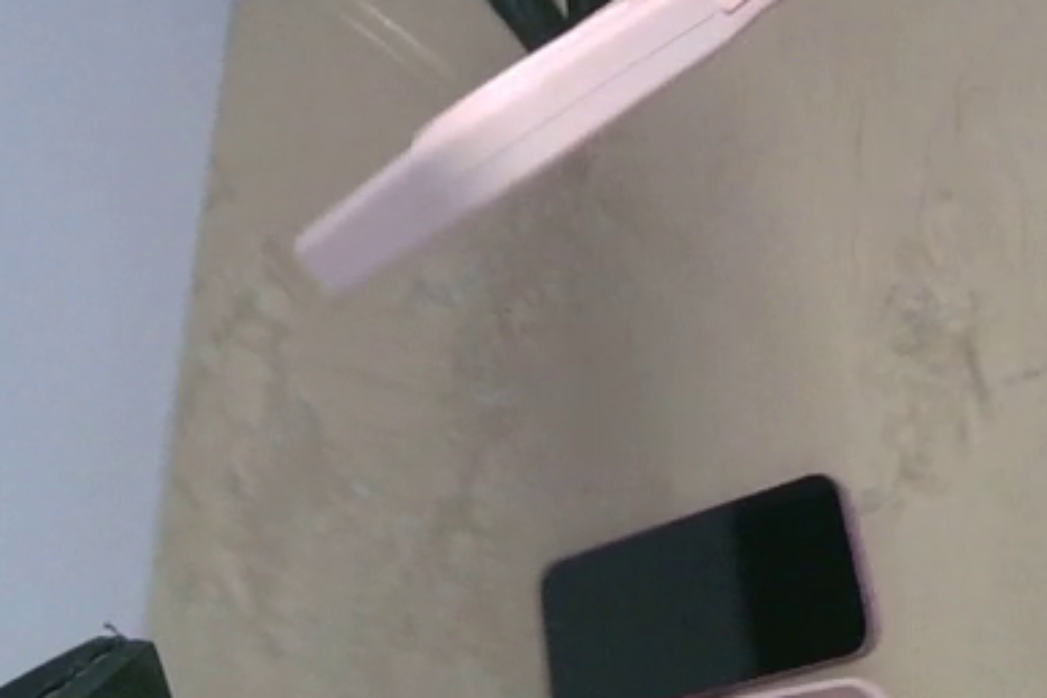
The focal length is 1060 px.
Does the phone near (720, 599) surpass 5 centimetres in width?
yes

